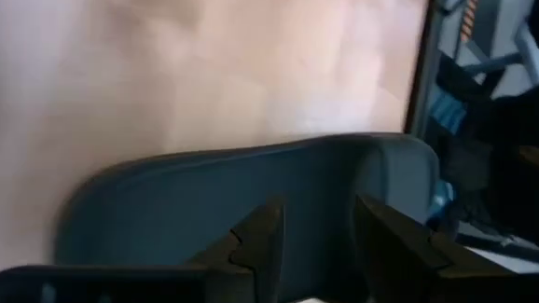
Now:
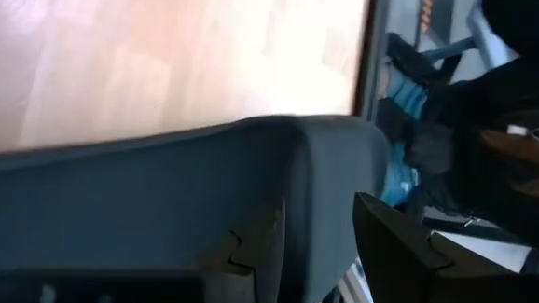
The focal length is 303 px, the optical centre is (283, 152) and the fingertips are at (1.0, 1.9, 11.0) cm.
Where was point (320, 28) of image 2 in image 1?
[379, 57]
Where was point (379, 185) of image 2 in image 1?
[430, 200]
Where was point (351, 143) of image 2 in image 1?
[408, 160]
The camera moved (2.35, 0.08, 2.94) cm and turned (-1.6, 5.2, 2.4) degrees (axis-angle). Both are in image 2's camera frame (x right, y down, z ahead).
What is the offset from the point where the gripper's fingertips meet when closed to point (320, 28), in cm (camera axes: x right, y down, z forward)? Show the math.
In image 1: (379, 57)
Lens distortion: small
Without the rotation = (379, 57) rotated by (1.6, -5.2, -2.4) degrees = (346, 47)
Disparity in x = 346 - 320 = 26 px
Pixels from centre = 346 - 283 = 63 px
Depth = (focal length · move right - pixels from centre · move ahead) / disparity = (303 · 2.35 - 63 · 2.94) / 26 = (712.05 - 185.22) / 26 = 526.83 / 26 = 20.3 cm
Right of the camera = (x - centre x) · depth / focal length = (320 - 283) · 20.3 / 303 = 2.5 cm
Down from the camera = (y - centre y) · depth / focal length = (28 - 152) · 20.3 / 303 = -8.3 cm
From the fingertips = (right, down, depth) - fingertips = (2.5, -8.3, 20.3) - (1.0, 1.9, 11.0) = (1.5, -10.2, 9.3) cm
Between the fingers? no
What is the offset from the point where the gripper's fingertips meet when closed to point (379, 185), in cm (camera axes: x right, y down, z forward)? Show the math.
In image 1: (430, 200)
Lens distortion: small
Without the rotation = (430, 200) rotated by (1.6, -5.2, -2.4) degrees = (399, 184)
Disparity in x = 399 - 379 = 20 px
Pixels from centre = 399 - 283 = 116 px
Depth = (focal length · move right - pixels from centre · move ahead) / disparity = (303 · 2.35 - 116 · 2.94) / 20 = (712.05 - 341.04) / 20 = 371.01 / 20 = 18.6 cm
Right of the camera = (x - centre x) · depth / focal length = (379 - 283) · 18.6 / 303 = 5.9 cm
Down from the camera = (y - centre y) · depth / focal length = (185 - 152) · 18.6 / 303 = 2.0 cm
From the fingertips = (right, down, depth) - fingertips = (5.9, 2.0, 18.6) - (1.0, 1.9, 11.0) = (4.9, 0.1, 7.6) cm
Between the fingers? no
